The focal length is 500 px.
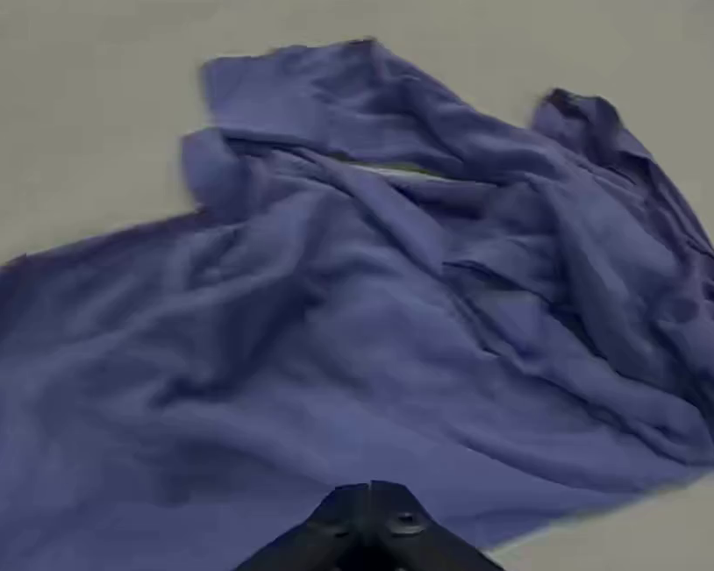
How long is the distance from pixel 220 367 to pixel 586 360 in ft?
0.584

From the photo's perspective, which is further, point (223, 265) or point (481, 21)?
point (481, 21)

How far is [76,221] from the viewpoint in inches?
8.51

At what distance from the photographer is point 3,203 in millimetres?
208

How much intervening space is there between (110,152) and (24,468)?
16.0 centimetres

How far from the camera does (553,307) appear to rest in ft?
0.817

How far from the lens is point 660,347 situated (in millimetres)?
240

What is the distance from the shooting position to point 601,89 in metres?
0.383

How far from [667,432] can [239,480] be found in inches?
8.94

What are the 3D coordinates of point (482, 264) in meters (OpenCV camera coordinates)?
(0.062, -0.010, 0.241)

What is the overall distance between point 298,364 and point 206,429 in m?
0.048

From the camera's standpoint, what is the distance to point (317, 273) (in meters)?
0.226

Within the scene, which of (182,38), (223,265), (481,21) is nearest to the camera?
(223,265)

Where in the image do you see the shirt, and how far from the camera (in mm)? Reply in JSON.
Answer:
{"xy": [341, 324], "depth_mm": 218}

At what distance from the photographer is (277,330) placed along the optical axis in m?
0.212

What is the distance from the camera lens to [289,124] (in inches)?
10.67

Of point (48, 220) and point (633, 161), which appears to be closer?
point (48, 220)

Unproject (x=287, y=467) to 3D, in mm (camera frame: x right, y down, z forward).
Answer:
(-28, 73, 191)
